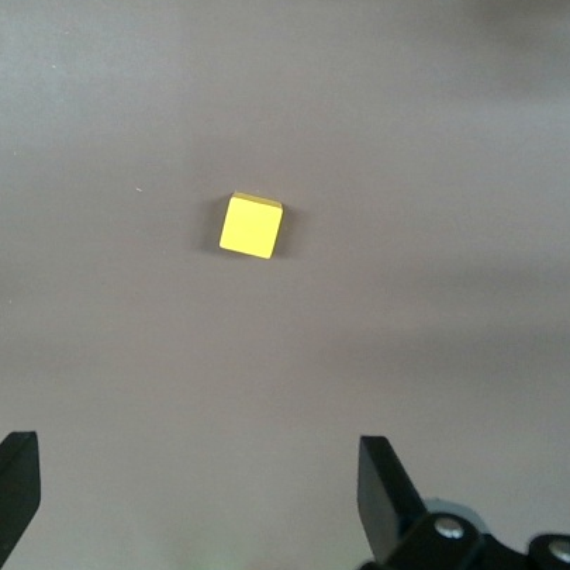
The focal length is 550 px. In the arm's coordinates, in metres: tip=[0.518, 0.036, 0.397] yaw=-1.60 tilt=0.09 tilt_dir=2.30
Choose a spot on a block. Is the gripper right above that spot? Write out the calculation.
Block: pixel (254, 217)
Going straight down, the gripper lands at: (249, 247)
Error right in the picture: about 0.004 m
Error up in the picture: about 0.028 m
Picture right, in the arm's axes = (cos(yaw), sin(yaw)) = (cos(-1.60), sin(-1.60)) = (-0.029, -1.000)
Picture up, in the arm's axes = (-sin(yaw), cos(yaw)) = (1.000, -0.029)
Move = error right * picture right + error up * picture up = 0.004 * (-0.029, -1.000) + 0.028 * (1.000, -0.029) = (0.028, -0.005) m
New position = tip + move = (0.518, 0.036) + (0.028, -0.005) = (0.546, 0.031) m
Distance to move = sqrt(0.028^2 + (-0.005)^2) = 0.028 m
Lined up (within 0.02 m)? 0.028 >= 0.02, so no
